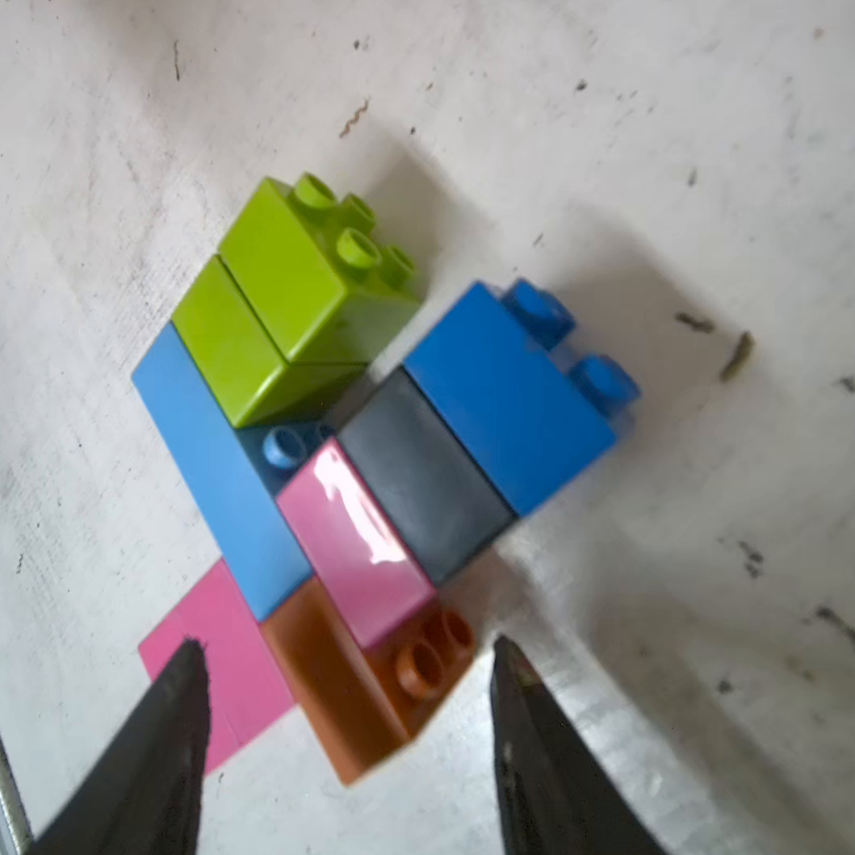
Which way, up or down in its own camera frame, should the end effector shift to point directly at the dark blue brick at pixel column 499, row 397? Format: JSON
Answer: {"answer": "up"}
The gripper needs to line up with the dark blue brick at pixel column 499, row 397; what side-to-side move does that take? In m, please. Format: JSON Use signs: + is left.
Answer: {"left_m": -0.023}
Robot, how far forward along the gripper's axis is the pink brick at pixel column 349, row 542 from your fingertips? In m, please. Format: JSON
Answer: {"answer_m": 0.012}
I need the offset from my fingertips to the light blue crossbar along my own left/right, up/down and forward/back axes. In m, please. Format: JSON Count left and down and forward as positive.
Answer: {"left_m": 0.027, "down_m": -0.017, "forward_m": 0.031}
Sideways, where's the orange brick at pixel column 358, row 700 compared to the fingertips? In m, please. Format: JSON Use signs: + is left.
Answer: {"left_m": -0.001}
